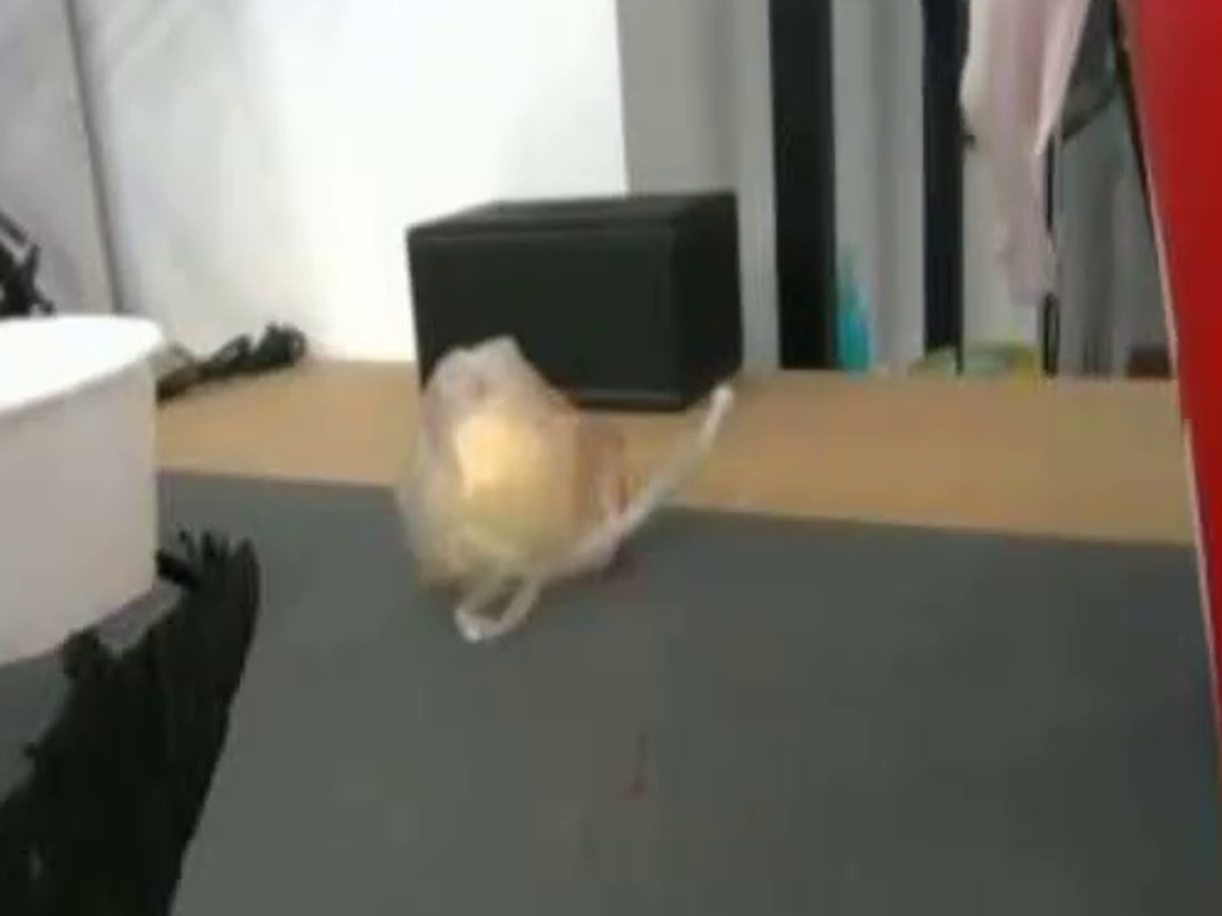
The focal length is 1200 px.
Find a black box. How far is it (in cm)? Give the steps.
Pixel: (615, 295)
Endpoints: (414, 313), (737, 298)
Size in pixels = √((737 - 414)² + (313 - 298)²) = 323 px
Physical size ≈ 22.5 cm
Distance = focal length · physical size / size in pixels = 1200 · 22.5 / 323 = 83.6 cm
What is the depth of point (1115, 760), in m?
0.387
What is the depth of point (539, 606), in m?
0.534
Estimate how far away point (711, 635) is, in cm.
49.4
